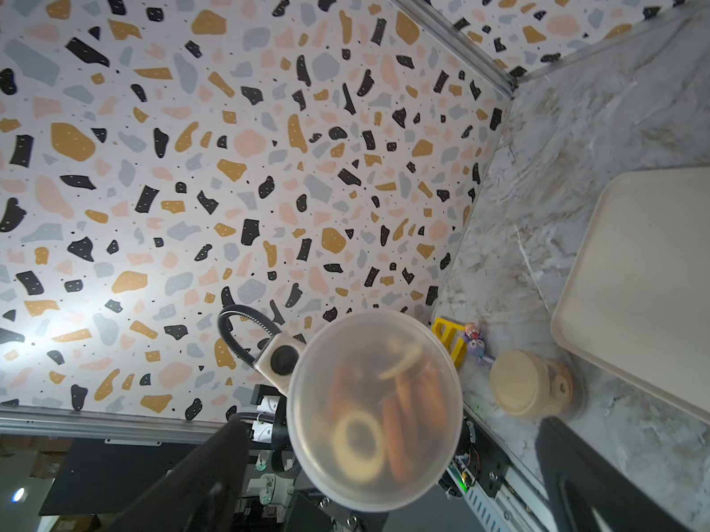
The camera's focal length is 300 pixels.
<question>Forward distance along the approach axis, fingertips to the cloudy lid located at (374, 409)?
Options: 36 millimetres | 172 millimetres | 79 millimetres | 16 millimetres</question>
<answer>36 millimetres</answer>
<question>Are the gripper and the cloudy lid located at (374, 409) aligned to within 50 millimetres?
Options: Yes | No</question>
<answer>Yes</answer>
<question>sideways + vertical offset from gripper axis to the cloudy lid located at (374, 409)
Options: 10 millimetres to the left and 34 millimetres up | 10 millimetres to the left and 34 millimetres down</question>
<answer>10 millimetres to the left and 34 millimetres down</answer>
